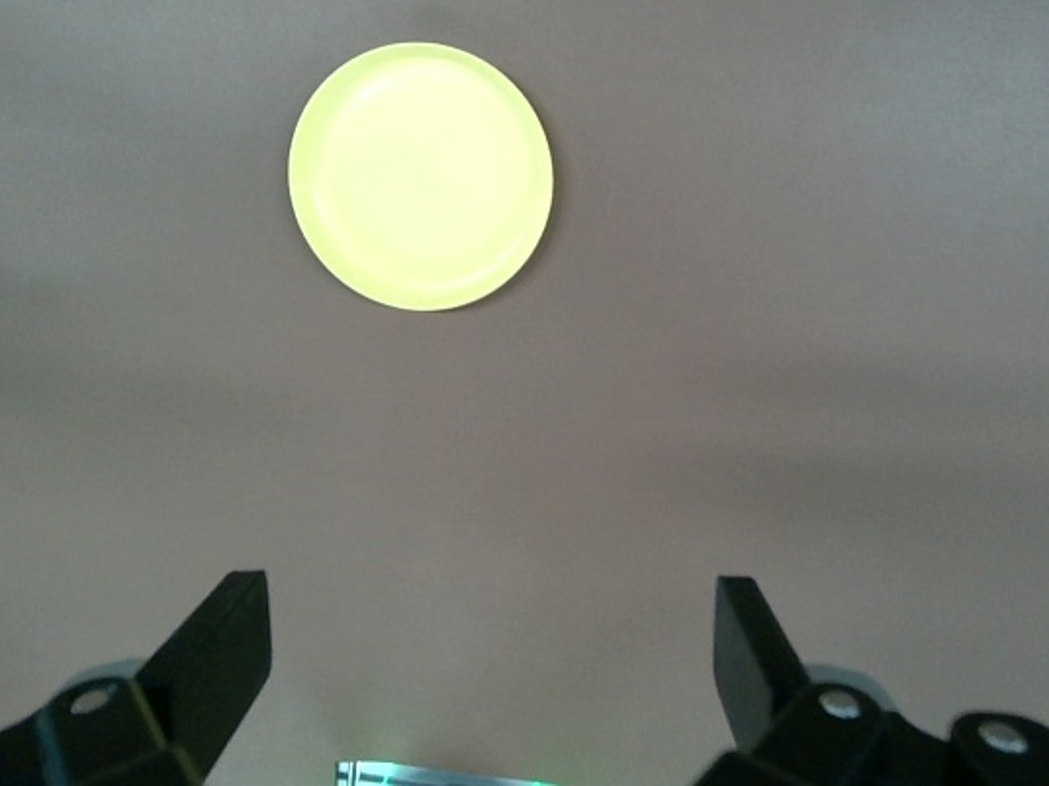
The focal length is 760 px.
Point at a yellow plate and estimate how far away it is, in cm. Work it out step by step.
Pixel: (421, 184)
Opposite edges: (421, 43), (421, 309)
Apparent size = 309 - 43 = 266 px
Physical size ≈ 18.4 cm
Depth = focal length * physical size / apparent size = 760 * 18.4 / 266 = 52.6 cm
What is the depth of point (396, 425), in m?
0.582
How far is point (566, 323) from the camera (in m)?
0.560
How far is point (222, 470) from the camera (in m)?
0.594
